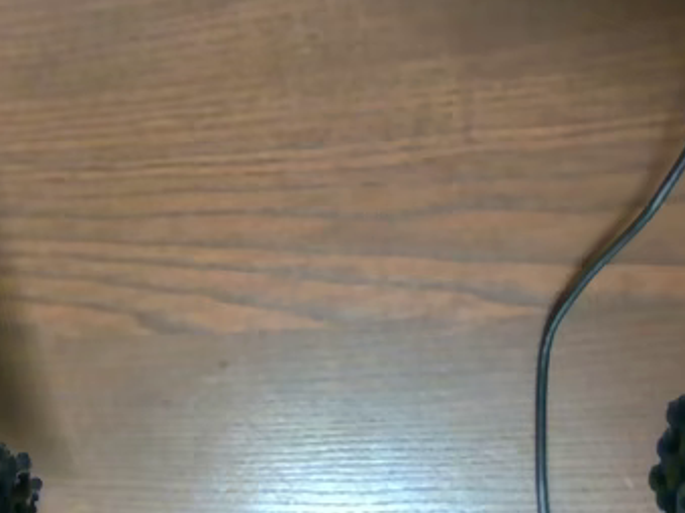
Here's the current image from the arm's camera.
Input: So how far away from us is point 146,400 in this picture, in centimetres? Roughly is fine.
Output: 35cm
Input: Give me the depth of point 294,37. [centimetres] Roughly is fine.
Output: 33cm
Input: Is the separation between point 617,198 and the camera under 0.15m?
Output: No
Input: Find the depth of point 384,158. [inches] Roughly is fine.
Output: 13in
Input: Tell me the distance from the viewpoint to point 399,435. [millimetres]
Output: 324mm
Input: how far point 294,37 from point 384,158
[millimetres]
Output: 79mm
